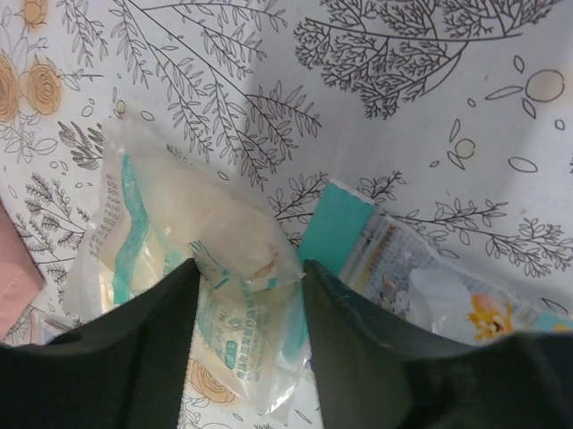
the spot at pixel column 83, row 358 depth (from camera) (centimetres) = 4.8
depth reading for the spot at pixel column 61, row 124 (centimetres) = 19.5
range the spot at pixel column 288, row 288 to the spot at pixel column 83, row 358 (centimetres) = 10.3
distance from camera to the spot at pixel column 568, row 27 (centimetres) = 11.1
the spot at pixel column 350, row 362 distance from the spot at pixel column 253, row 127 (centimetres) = 10.1
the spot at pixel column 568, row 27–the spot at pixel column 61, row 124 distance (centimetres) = 21.2
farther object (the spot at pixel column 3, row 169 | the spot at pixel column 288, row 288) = spot at pixel column 3, row 169
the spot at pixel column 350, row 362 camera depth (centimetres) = 8.0
